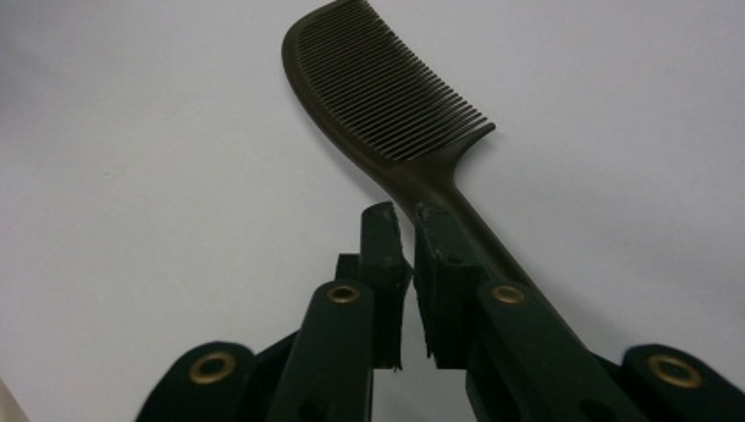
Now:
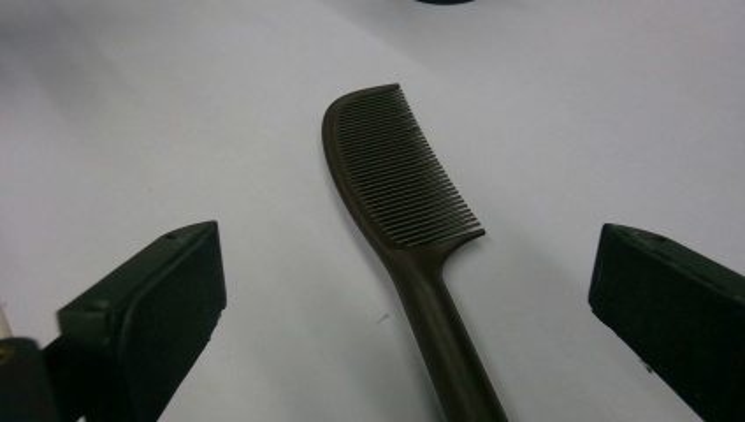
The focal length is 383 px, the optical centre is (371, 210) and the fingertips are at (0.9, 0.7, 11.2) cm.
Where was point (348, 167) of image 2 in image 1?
[320, 93]
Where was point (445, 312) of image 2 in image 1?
[467, 222]
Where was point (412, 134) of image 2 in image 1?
[386, 41]
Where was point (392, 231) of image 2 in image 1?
[385, 149]
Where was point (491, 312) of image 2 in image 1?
[520, 211]
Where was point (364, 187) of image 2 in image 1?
[343, 109]
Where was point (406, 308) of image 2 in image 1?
[416, 226]
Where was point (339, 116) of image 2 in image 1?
[299, 42]
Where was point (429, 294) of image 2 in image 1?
[443, 205]
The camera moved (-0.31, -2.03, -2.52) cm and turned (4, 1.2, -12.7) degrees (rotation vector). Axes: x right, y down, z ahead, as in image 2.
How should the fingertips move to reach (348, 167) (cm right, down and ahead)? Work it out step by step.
Match in image 1: (320, 93)
Lens distortion: small
Without the rotation = (320, 93) rotated by (-4, -1.2, 12.7) degrees = (337, 112)
Shift in y = 112 - 167 = -55 px
Pixels from centre = 112 - 210 = -98 px
Depth = (focal length × move down - pixels from centre × move ahead) / shift = (383 × (-2.03) - (-98) × (-2.52)) / (-55) = (-777.49 - 246.96) / (-55) = -1024.45 / (-55) = 18.6 cm
Right of the camera = (x - centre x) × depth / focal length = (348 - 371) × 18.6 / 383 = -1.1 cm
Down from the camera = (y - centre y) × depth / focal length = (167 - 210) × 18.6 / 383 = -2.1 cm
From the fingertips = (right, down, depth) - fingertips = (-1.1, -2.1, 18.6) - (0.9, 0.7, 11.2) = (-2.0, -2.8, 7.4) cm
Between the fingers? no
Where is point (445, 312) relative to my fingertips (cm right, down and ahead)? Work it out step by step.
Match in image 1: (467, 222)
Lens distortion: small
Without the rotation = (467, 222) rotated by (-4, -1.2, 12.7) degrees = (451, 269)
Shift in y = 269 - 312 = -43 px
Pixels from centre = 269 - 210 = 59 px
Depth = (focal length × move down - pixels from centre × move ahead) / shift = (383 × (-2.03) - 59 × (-2.52)) / (-43) = (-777.49 - (-148.68)) / (-43) = -628.81 / (-43) = 14.6 cm
Right of the camera = (x - centre x) × depth / focal length = (445 - 371) × 14.6 / 383 = 2.8 cm
Down from the camera = (y - centre y) × depth / focal length = (312 - 210) × 14.6 / 383 = 3.9 cm
From the fingertips = (right, down, depth) - fingertips = (2.8, 3.9, 14.6) - (0.9, 0.7, 11.2) = (1.9, 3.2, 3.4) cm
Between the fingers? no
